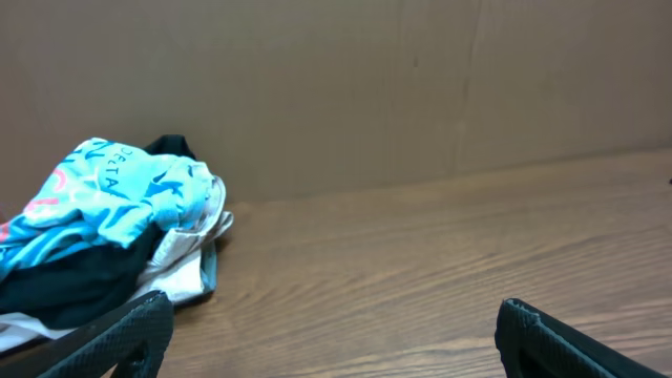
Input: Would reaching the garment @ 118,188 require the gripper fingertips to move farther than 30 cm in a straight line? (yes/no)
Output: Yes.
Input: Horizontally, does moving the gripper right lead toward the black fabric @ 66,290? (yes/no)
Output: No.
Input: vertically in the picture, does the black fabric @ 66,290 go down or up to reach the garment @ 118,188?
Output: Up.
